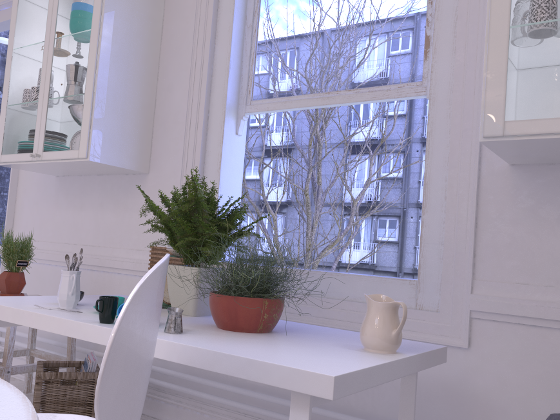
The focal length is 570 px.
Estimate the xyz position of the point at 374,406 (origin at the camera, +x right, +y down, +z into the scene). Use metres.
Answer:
(0.36, 0.75, 2.18)

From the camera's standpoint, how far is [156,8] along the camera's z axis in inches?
120

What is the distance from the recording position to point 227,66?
9.30 ft

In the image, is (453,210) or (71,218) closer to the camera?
(453,210)

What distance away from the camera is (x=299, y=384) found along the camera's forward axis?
47.9 inches

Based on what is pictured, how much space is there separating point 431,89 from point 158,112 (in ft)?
4.79

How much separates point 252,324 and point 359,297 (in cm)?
73

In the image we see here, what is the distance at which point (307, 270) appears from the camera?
245 centimetres

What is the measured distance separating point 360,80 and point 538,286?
1154 millimetres

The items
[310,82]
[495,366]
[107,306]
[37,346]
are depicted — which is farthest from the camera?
[37,346]

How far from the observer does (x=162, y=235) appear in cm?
291

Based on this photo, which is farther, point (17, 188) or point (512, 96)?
point (17, 188)

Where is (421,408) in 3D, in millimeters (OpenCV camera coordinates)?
(513, 724, 2083)

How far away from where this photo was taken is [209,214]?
207 cm

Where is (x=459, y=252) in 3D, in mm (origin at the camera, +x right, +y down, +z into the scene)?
(643, 154, 2063)

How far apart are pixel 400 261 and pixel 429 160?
362 cm

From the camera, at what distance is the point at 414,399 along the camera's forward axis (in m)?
1.77

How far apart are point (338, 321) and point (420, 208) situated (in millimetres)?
3575

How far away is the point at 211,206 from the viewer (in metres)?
2.05

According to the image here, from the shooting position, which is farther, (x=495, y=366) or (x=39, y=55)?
(x=39, y=55)

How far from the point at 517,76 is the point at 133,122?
75.3 inches

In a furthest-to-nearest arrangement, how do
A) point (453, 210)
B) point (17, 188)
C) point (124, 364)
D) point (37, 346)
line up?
point (17, 188)
point (37, 346)
point (453, 210)
point (124, 364)

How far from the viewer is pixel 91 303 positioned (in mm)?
2166
